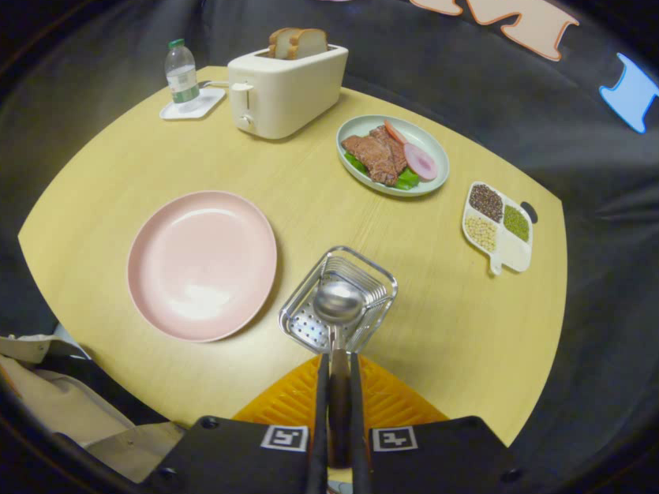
camera-nearest of the spot at column 195, row 173 and the spot at column 179, row 368 ... the spot at column 179, row 368
sensor-to-spot at column 303, row 233 distance ... 34.6 centimetres
measured depth of the spot at column 151, row 139 ... 40.1 centimetres
